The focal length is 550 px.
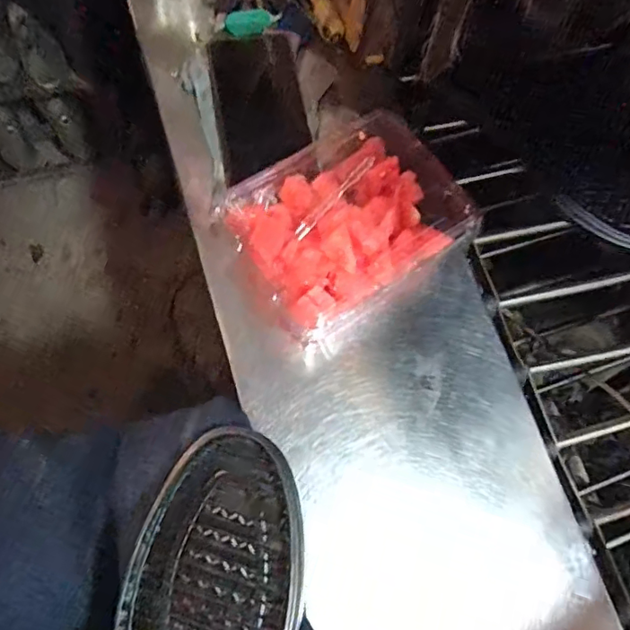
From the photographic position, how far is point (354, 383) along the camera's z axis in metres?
0.441

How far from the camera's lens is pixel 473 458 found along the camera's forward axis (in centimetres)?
42.8

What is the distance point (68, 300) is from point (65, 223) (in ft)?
0.560

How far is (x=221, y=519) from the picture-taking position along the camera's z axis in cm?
36.3

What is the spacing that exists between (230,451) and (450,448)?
174 mm

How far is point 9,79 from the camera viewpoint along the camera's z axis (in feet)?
2.824

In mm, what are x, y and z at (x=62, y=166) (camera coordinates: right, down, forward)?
(-527, -310, 1151)

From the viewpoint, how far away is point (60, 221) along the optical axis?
3.918ft

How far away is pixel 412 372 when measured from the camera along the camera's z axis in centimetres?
44.3

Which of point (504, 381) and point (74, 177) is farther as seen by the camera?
point (74, 177)

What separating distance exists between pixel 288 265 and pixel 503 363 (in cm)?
19.5

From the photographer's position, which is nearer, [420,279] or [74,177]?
[420,279]

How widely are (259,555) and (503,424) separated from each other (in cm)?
21.4

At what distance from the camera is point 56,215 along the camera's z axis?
1.182 m

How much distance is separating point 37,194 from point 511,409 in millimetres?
1056

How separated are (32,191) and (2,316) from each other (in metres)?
0.292

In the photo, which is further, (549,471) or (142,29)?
(142,29)

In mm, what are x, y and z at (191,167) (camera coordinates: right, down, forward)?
(-106, -127, 475)

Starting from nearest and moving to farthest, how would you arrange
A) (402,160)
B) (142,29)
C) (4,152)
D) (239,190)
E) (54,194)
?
1. (239,190)
2. (402,160)
3. (142,29)
4. (4,152)
5. (54,194)

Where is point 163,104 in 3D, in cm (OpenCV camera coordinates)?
(-13.6, -18.9, 49.4)

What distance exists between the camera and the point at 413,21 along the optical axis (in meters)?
0.481

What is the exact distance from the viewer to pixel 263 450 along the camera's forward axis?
0.370 meters

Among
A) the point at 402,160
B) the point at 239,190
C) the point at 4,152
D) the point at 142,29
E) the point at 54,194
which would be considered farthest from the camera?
the point at 54,194
